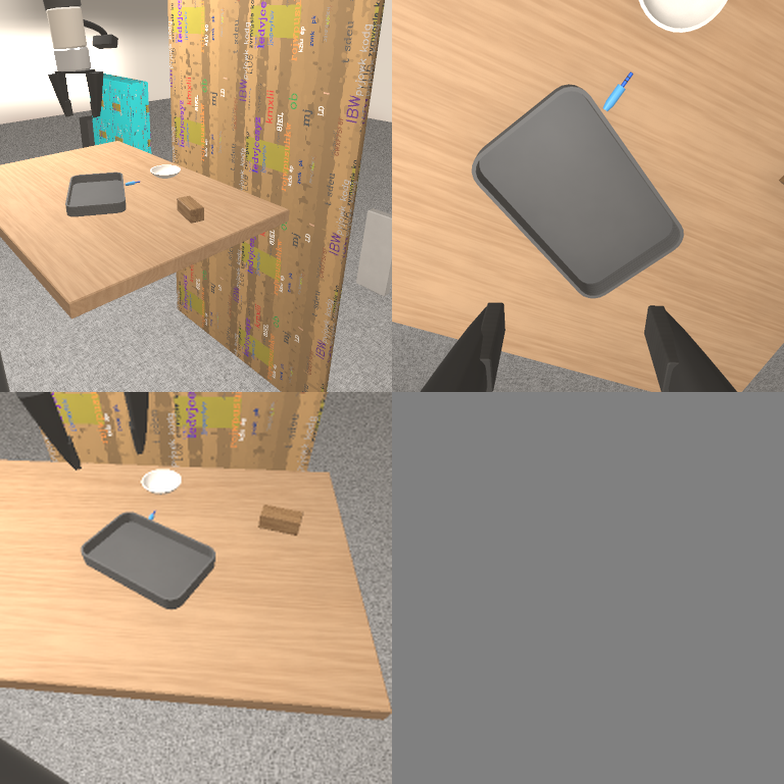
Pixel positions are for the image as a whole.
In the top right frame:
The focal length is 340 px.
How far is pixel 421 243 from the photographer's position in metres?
0.338

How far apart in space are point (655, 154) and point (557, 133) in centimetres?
9.7

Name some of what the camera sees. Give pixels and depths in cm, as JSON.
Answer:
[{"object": "plug", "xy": [617, 94], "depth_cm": 30.4}, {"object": "tray", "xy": [577, 192], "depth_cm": 33.9}]

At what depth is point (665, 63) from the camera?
0.308 m

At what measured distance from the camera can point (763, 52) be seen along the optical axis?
31.8 cm

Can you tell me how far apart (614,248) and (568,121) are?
142 mm

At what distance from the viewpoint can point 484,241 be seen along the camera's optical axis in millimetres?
348

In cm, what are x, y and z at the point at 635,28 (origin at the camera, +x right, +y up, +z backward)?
(3.9, 14.1, -29.3)

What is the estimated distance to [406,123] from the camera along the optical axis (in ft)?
0.961

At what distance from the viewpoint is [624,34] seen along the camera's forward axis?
11.57 inches

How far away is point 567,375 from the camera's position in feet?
5.074

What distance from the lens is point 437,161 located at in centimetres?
31.0

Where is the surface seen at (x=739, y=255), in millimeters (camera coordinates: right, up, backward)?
(168, -66, -399)

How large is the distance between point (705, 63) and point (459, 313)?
0.357 meters
